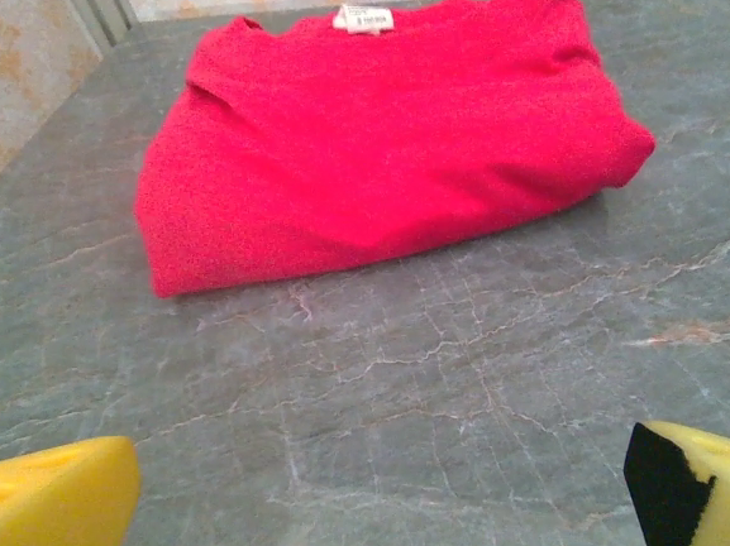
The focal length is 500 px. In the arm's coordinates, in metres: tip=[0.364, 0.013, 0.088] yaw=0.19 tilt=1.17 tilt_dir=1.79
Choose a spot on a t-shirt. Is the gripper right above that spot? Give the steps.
T-shirt: pixel (381, 138)
Going straight down, the gripper lands at: (408, 544)
Gap right in the picture ≈ -0.003 m
Gap up in the picture ≈ 0.153 m
Picture right, in the arm's axes = (cos(yaw), sin(yaw)) = (cos(0.19), sin(0.19)) = (0.982, 0.189)
Picture up, in the arm's axes = (-sin(yaw), cos(yaw)) = (-0.189, 0.982)
Move = gap right × picture right + gap up × picture up = -0.003 × (0.982, 0.189) + 0.153 × (-0.189, 0.982) = (-0.032, 0.150) m
Target = tip + move = (0.364, 0.013) + (-0.032, 0.150) = (0.332, 0.163) m
Distance to move = √((-0.032)² + 0.150²) = 0.153 m
Lined up (within 0.02 m)? 0.153 ≥ 0.02, so no
